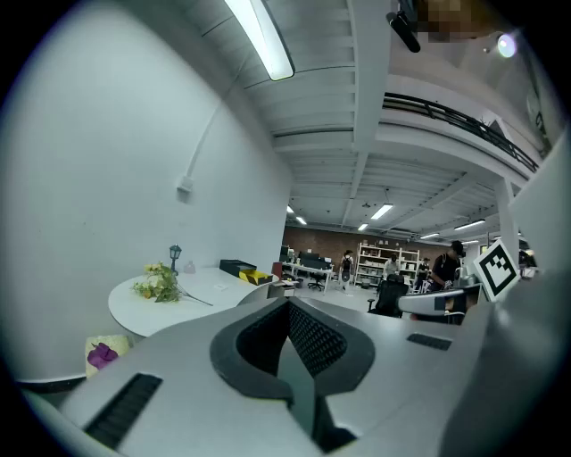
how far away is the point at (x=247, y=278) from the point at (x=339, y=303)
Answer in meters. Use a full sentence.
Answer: The point at (x=339, y=303) and the point at (x=247, y=278) sit about 3.190 meters from each other.
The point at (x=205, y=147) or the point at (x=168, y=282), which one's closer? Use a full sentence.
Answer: Of the point at (x=168, y=282) and the point at (x=205, y=147), the shallower in depth is the point at (x=168, y=282).
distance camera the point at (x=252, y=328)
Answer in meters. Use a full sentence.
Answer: The estimated depth of the point at (x=252, y=328) from the camera is 0.068 meters.
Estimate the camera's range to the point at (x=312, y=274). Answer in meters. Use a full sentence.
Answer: The point at (x=312, y=274) sits 4.538 meters from the camera.
